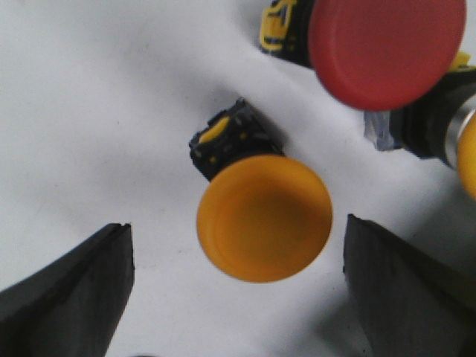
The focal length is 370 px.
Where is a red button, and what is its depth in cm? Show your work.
Location: (381, 52)
Edge pixels: (309, 55), (454, 55)
Span in pixels = 454 − 309 = 145 px
Actual span ≈ 3.7 cm
Depth = focal length × actual span / span in pixels = 370 × 3.7 / 145 = 9.4 cm
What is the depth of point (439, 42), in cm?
9.1
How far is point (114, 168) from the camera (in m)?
0.169
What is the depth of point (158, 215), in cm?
18.0
